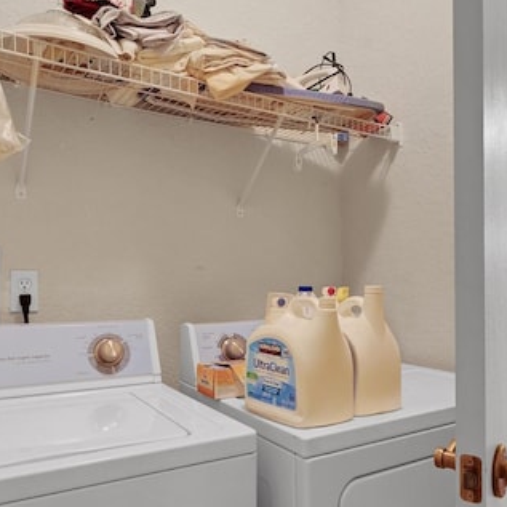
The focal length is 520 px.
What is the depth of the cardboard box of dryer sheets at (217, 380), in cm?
154.2
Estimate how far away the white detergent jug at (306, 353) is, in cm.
128.3
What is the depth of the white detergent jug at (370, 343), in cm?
137.5
